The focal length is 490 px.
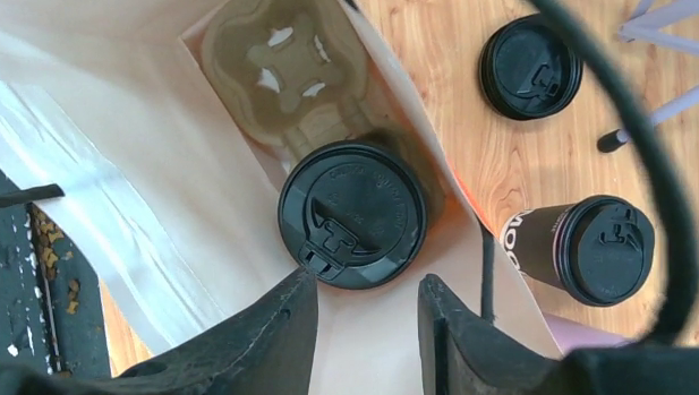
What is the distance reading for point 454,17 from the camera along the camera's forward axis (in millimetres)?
459

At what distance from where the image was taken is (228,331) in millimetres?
96

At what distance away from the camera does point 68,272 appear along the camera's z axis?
37.2 cm

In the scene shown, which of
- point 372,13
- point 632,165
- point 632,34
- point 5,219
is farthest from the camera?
point 632,165

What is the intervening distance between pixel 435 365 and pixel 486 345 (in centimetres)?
1.1

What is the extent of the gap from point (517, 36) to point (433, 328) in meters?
0.41

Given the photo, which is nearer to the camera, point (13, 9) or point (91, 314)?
point (13, 9)

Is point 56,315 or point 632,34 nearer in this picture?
point 56,315

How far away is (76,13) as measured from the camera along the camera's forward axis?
208 millimetres

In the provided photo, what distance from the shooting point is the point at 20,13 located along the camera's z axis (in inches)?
7.33

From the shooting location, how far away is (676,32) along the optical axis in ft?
1.77

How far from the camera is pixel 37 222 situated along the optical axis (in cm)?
37.0

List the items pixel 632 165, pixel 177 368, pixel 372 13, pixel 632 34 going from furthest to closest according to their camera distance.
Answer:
1. pixel 632 165
2. pixel 632 34
3. pixel 372 13
4. pixel 177 368

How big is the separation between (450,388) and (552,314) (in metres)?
0.46

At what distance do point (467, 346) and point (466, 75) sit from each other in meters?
0.41

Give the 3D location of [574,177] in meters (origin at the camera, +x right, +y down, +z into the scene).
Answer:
(0.237, -0.021, 0.495)

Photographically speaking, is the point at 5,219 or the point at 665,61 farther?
the point at 665,61

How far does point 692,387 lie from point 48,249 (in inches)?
16.49

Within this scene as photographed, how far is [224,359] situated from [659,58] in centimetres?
61.4

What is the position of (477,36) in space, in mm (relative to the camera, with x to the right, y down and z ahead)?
(124, -154, 465)

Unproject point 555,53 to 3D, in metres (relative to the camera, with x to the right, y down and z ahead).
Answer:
(0.193, -0.134, 0.446)

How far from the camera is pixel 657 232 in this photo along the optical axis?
527mm

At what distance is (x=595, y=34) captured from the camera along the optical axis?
505mm
